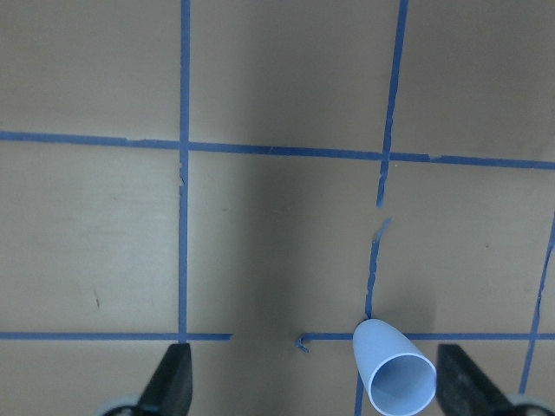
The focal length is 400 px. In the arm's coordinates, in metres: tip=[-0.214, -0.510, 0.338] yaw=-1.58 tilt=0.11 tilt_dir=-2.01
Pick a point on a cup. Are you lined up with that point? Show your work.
Cup: pixel (386, 383)
Spot straight below the gripper: (261, 214)
Offset right in the picture ≈ 0.144 m
Offset up in the picture ≈ -0.204 m
Picture right, in the arm's axes = (cos(yaw), sin(yaw)) = (cos(-1.58), sin(-1.58)) = (-0.009, -1.000)
Picture up, in the arm's axes = (-sin(yaw), cos(yaw)) = (1.000, -0.009)
Move = offset right × picture right + offset up × picture up = 0.144 × (-0.009, -1.000) + (-0.204) × (1.000, -0.009) = (-0.205, -0.142) m
New position = tip + move = (-0.214, -0.510) + (-0.205, -0.142) = (-0.419, -0.652) m
Distance to move = √((-0.205)² + (-0.142)²) = 0.249 m
Lined up (within 0.02 m)? 0.249 ≥ 0.02, so no
